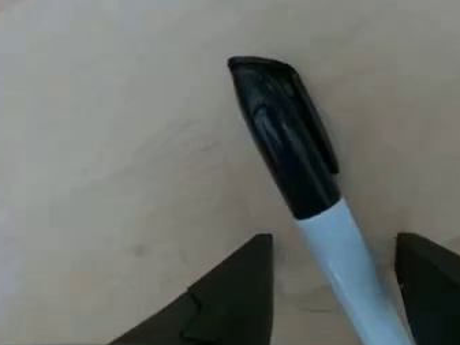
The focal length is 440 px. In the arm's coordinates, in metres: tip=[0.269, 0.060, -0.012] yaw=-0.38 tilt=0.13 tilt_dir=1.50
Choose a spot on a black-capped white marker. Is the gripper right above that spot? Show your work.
Black-capped white marker: at (322, 243)
Going straight down, the gripper lands at: (332, 249)
Error right in the image ≈ -0.003 m
Error up in the image ≈ 0.004 m
Image right, in the arm's axes = (cos(yaw), sin(yaw)) = (cos(-0.38), sin(-0.38)) = (0.929, -0.371)
Image up, in the arm's axes = (-sin(yaw), cos(yaw)) = (0.371, 0.929)
Move = error right × image right + error up × image up = -0.003 × (0.929, -0.371) + 0.004 × (0.371, 0.929) = (-0.001, 0.005) m
Goal = tip + move = (0.269, 0.060) + (-0.001, 0.005) = (0.268, 0.065) m
Length of the move = √((-0.001)² + 0.005²) = 0.005 m
Lined up (within 0.02 m)? 0.005 < 0.02, so yes
